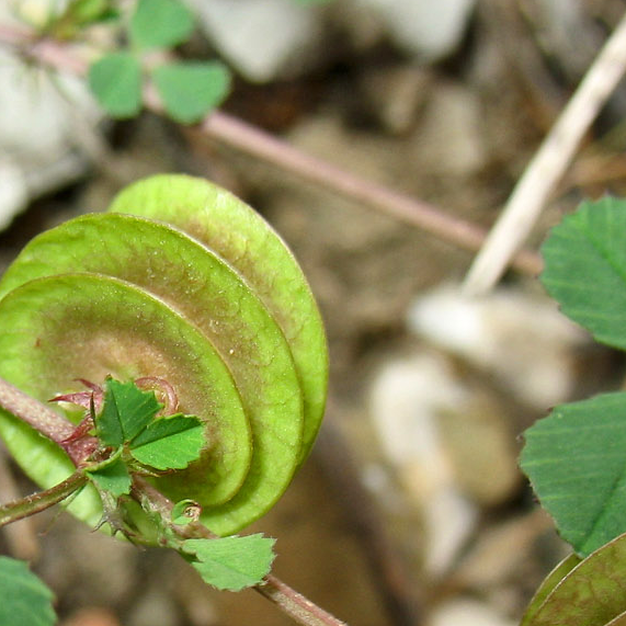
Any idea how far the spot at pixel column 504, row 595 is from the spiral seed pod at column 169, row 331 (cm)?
6.2
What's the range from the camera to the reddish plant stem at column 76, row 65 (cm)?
7.6
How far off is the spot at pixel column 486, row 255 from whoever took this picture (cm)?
7.9
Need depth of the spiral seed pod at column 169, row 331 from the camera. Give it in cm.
5.3
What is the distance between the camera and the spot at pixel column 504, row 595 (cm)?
10.4
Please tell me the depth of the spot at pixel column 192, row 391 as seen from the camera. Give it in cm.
5.4
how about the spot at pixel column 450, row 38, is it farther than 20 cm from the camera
No
